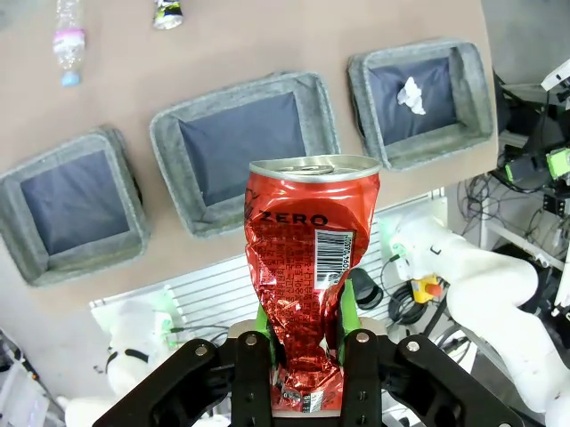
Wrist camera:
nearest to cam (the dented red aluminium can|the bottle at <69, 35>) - the dented red aluminium can
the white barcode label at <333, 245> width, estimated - 1.3 cm
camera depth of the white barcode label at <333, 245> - 11.3 cm
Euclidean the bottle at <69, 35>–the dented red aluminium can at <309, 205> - 53.0 cm
